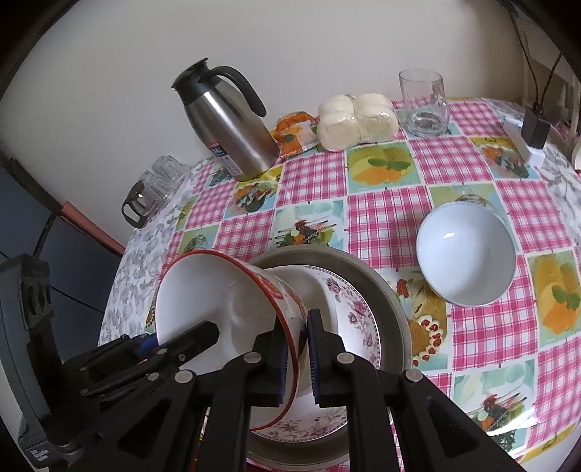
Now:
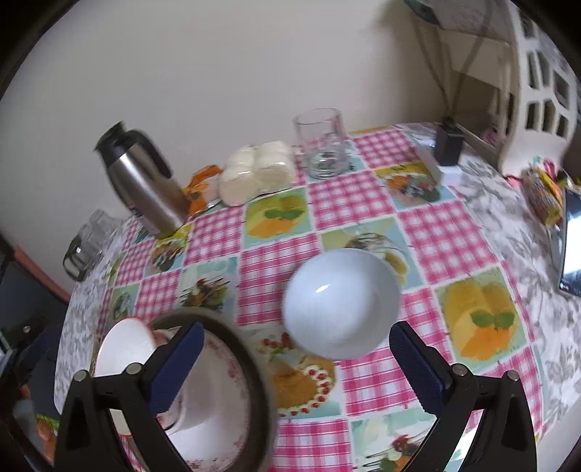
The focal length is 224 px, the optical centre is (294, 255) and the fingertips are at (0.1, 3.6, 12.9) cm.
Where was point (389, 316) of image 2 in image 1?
[506, 273]
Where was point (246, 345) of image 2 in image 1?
[380, 285]
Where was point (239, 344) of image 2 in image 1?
[373, 284]
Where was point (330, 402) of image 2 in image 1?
[440, 355]
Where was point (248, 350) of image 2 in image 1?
[383, 290]
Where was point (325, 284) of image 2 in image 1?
[452, 232]
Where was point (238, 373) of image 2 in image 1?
[365, 317]
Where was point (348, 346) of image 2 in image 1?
[465, 297]
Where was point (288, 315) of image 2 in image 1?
[421, 257]
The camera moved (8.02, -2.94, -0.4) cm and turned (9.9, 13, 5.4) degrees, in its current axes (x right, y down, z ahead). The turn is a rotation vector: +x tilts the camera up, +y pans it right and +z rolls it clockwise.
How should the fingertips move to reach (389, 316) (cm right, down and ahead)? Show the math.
Match in image 1: (506, 273)
Lens distortion: too large to triangulate
Estimated depth ~ 18.8 cm
Right of the camera ~ 8.7 cm
Down from the camera ~ 5.6 cm
From the fingertips = (right, down, depth) - fingertips = (8.7, 5.6, 18.8) - (0.1, 3.6, 12.9) = (8.6, 2.0, 5.9) cm
Would the fingertips close on that exact spot? no
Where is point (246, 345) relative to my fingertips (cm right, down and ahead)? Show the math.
Match in image 1: (380, 285)
Lens distortion: too large to triangulate
Estimated depth ~ 19.1 cm
Right of the camera ~ -4.4 cm
Down from the camera ~ 8.3 cm
From the fingertips = (right, down, depth) - fingertips = (-4.4, 8.3, 19.1) - (0.1, 3.6, 12.9) = (-4.5, 4.7, 6.2) cm
Would the fingertips close on that exact spot? no
